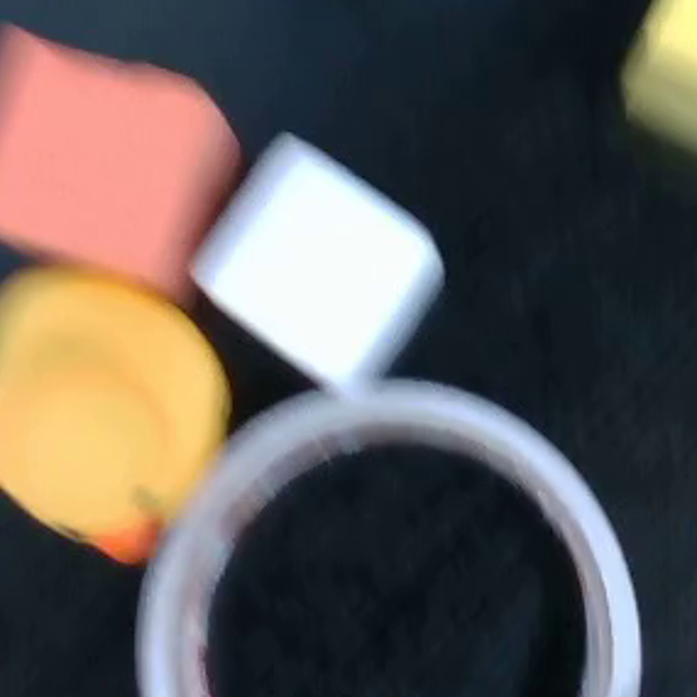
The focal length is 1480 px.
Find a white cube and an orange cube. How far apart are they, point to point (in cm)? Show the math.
White cube: pixel (316, 265), depth ≈ 28.8 cm
Orange cube: pixel (86, 152), depth ≈ 28.4 cm
Offset across the image ≈ 4.8 cm
Depth offset = 28.8 − 28.4 = 0.4 cm
Distance = √(offset across the image² + depth offset²) = √(4.8² + 0.4²) = 4.8 cm
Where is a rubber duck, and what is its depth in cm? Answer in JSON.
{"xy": [96, 397], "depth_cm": 28.0}
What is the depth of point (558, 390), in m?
0.310
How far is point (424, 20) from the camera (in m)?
0.328
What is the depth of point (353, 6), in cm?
32.8
